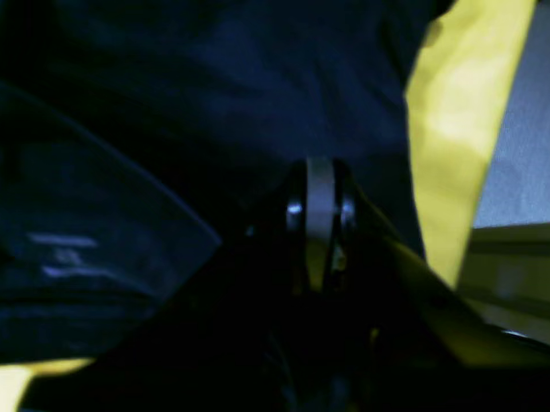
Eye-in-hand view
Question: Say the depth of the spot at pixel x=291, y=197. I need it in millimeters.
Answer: In camera coordinates, the spot at pixel x=291, y=197 has a depth of 95 mm.

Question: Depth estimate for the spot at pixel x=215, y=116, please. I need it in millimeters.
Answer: From where the picture was taken, the spot at pixel x=215, y=116 is about 153 mm away.

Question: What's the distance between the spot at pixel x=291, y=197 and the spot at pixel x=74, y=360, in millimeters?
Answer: The distance separating the spot at pixel x=291, y=197 and the spot at pixel x=74, y=360 is roughly 109 mm.

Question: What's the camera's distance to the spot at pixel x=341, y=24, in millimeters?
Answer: The spot at pixel x=341, y=24 appears at a camera distance of 160 mm.

